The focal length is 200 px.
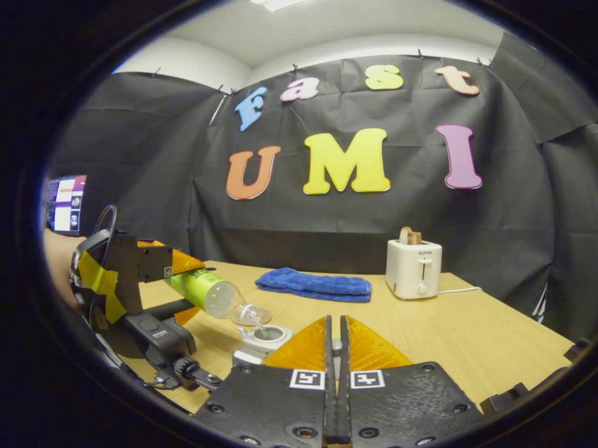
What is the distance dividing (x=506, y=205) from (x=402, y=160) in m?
0.454

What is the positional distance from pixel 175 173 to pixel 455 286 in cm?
148.6

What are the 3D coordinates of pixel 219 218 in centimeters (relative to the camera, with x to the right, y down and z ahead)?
(-42.0, -3.3, 98.8)

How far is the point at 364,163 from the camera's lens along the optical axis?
0.701m

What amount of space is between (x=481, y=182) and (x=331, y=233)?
61.6 centimetres

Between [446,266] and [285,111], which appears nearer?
[446,266]

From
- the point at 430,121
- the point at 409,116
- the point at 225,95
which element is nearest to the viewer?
the point at 430,121

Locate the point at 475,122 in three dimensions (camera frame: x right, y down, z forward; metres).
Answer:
(0.667, -0.486, 0.449)

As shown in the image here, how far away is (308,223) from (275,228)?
152 millimetres

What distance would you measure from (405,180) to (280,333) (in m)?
0.666

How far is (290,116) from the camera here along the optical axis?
89.7 cm

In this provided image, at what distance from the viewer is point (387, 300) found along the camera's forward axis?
0.450 metres

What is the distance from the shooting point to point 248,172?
3.134ft

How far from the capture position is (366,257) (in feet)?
2.233

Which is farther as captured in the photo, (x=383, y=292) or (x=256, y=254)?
(x=256, y=254)

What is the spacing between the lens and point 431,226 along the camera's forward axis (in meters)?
0.579

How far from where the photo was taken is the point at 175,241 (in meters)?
1.006

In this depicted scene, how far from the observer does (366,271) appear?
681mm

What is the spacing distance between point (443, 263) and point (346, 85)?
3.485 feet

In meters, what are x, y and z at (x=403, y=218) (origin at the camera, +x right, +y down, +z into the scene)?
(0.363, -0.025, 0.624)

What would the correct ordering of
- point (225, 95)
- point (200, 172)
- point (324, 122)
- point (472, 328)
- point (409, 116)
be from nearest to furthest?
point (472, 328), point (409, 116), point (324, 122), point (200, 172), point (225, 95)

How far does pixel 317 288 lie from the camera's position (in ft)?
1.692

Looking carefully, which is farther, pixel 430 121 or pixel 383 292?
pixel 430 121
